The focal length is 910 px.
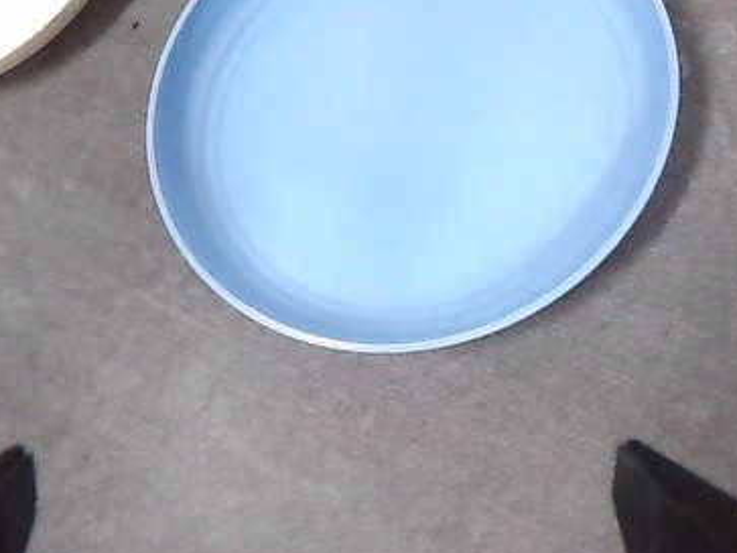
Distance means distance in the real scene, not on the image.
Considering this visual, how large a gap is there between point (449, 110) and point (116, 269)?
5.86 inches

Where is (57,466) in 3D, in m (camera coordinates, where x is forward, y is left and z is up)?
(0.349, 0.119, -0.073)

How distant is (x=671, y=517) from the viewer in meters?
0.106

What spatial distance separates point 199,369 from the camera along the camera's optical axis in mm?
351

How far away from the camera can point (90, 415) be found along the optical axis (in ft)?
1.157

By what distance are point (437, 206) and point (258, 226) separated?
0.230 feet

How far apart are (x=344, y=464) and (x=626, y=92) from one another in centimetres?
17.0

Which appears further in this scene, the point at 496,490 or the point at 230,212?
the point at 230,212

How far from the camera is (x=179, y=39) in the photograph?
366 mm

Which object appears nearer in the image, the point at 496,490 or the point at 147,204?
the point at 496,490

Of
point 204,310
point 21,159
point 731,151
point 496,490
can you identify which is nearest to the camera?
point 496,490

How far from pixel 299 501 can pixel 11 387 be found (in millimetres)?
129

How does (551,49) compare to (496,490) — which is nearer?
(496,490)

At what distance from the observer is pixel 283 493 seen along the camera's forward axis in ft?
1.081

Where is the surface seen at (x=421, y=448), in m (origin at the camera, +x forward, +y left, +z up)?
(0.326, -0.018, -0.061)

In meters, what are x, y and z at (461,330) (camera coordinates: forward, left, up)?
(0.317, -0.032, -0.018)

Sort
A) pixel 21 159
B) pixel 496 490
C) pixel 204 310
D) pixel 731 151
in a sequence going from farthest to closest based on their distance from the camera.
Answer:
pixel 21 159 → pixel 204 310 → pixel 731 151 → pixel 496 490

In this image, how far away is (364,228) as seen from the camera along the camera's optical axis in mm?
349

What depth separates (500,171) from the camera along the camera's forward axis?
1.134 ft

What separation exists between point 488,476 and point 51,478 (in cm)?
16.5

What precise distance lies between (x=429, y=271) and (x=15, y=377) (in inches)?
6.76

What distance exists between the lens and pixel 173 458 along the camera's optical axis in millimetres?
341

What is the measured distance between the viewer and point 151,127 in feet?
1.167
